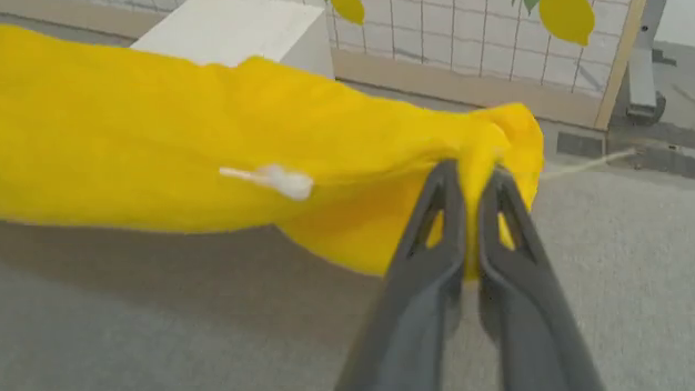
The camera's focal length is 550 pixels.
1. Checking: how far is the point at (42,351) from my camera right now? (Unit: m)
0.264 m
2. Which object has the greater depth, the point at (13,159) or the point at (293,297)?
the point at (293,297)
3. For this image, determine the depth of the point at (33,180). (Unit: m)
0.189 m
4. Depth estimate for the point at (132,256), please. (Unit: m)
0.295 m
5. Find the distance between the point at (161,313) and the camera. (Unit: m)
0.271 m
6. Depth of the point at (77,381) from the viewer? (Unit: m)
0.253 m
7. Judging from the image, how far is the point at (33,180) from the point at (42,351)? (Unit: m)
0.107 m
